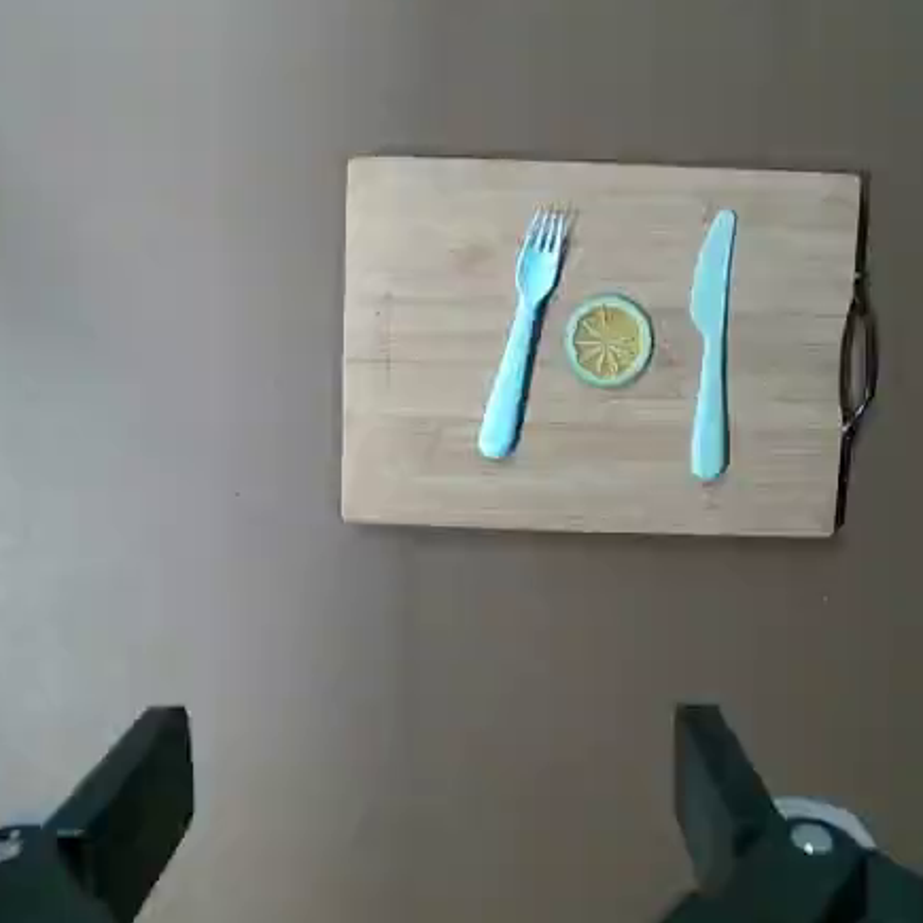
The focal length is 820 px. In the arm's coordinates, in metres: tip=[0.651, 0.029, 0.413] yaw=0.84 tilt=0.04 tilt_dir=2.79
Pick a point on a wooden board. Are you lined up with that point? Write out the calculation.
Wooden board: pixel (416, 444)
Spot straight below the gripper: (482, 459)
Error right in the image ≈ -0.044 m
Error up in the image ≈ 0.010 m
Image right, in the arm's axes = (cos(yaw), sin(yaw)) = (cos(0.84), sin(0.84)) = (0.667, 0.745)
Image up, in the arm's axes = (-sin(yaw), cos(yaw)) = (-0.745, 0.667)
Move = error right × image right + error up × image up = -0.044 × (0.667, 0.745) + 0.010 × (-0.745, 0.667) = (-0.037, -0.026) m
Target = tip + move = (0.651, 0.029) + (-0.037, -0.026) = (0.614, 0.003) m
Distance to move = √((-0.037)² + (-0.026)²) = 0.045 m
Lined up (within 0.02 m)? 0.045 ≥ 0.02, so no
